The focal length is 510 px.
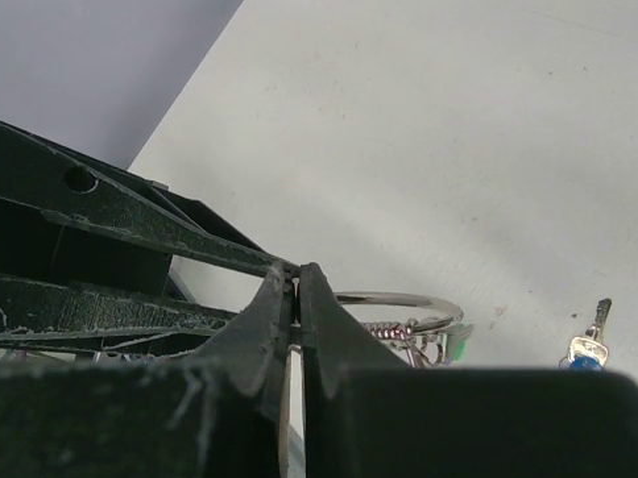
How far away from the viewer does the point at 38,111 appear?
2.265ft

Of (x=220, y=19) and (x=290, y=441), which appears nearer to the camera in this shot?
(x=290, y=441)

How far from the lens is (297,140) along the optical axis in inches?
23.15

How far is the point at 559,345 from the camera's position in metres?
0.387

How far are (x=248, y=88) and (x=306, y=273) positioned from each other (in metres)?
0.574

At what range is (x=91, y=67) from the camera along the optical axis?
27.63 inches

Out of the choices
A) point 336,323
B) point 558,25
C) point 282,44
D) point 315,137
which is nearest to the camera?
point 336,323

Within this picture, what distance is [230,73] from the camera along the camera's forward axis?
691mm

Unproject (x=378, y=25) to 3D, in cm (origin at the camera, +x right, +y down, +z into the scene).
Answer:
(6.8, -24.1, 56.9)

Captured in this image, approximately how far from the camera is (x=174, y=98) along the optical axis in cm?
80.6

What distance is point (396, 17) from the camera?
559 mm

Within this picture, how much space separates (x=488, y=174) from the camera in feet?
1.488

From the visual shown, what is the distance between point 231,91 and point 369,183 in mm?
273

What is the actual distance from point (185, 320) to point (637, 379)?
1.089 feet

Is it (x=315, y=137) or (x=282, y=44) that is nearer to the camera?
(x=315, y=137)

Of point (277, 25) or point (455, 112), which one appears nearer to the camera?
point (455, 112)

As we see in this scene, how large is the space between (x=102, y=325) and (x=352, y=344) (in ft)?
0.305

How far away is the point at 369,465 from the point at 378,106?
0.532 metres

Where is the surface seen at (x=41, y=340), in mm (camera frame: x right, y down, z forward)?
(-85, 31, 155)

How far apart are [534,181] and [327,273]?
0.208 m

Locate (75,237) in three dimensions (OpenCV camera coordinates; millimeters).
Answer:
(-79, 0, 163)

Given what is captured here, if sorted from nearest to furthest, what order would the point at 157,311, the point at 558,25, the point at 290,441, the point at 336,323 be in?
the point at 290,441 → the point at 336,323 → the point at 157,311 → the point at 558,25

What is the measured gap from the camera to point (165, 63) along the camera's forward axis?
2.507 feet
